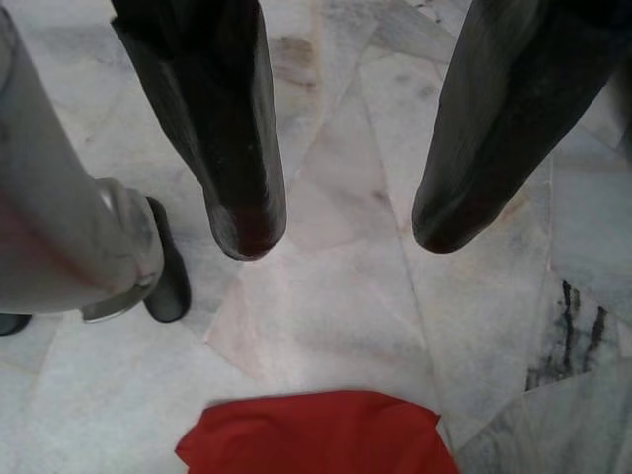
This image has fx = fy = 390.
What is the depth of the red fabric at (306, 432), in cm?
53.5
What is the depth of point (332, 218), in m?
0.638
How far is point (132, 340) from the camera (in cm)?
56.8
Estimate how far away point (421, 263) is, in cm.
64.8
